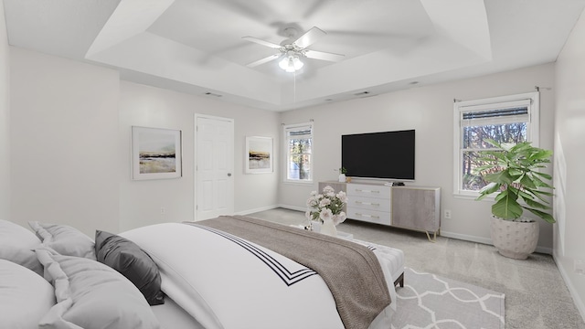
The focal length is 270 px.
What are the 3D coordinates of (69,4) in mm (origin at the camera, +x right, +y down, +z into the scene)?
(-1778, -1281, 2129)

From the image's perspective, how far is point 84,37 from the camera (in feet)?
8.71

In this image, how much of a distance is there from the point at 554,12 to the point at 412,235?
312 centimetres

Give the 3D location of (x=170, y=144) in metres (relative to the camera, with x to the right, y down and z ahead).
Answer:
(-2.05, -0.33, 4.47)

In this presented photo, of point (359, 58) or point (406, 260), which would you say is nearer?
point (406, 260)

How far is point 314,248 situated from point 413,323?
3.18 ft

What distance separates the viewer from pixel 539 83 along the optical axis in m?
3.39

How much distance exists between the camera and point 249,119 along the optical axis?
577 centimetres

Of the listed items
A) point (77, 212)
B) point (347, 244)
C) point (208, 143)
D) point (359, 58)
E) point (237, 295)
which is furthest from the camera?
point (208, 143)

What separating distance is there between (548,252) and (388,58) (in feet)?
10.7

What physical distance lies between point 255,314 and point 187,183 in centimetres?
409

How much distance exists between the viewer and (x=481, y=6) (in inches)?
87.6

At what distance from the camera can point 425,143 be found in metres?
4.32

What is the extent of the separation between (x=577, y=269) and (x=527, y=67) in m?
2.58

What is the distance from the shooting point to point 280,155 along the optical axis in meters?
6.45

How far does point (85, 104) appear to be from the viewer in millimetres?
3295

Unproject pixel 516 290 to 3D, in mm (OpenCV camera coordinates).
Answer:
(2054, 1150, 2439)

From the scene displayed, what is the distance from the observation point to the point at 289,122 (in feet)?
20.5

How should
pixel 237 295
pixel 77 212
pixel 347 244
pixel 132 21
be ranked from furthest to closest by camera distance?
pixel 77 212
pixel 132 21
pixel 347 244
pixel 237 295

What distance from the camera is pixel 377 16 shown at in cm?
298

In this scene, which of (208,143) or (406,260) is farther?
(208,143)

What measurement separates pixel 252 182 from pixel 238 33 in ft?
10.6

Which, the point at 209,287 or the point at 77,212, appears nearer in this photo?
the point at 209,287
